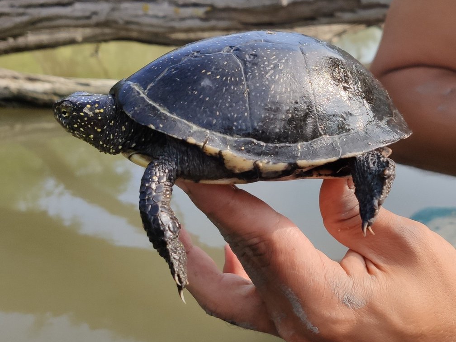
Question: Between point (337, 287) and the turtle shell, which is further from where the shot was taken?
Answer: turtle shell

Question: Is point (246, 87) nearer the camera than point (204, 339) is? Return a boolean.
Answer: true

Question: How far from the camera would you say point (433, 303) is in inches? A rough figure will do. Number only.
Answer: 12

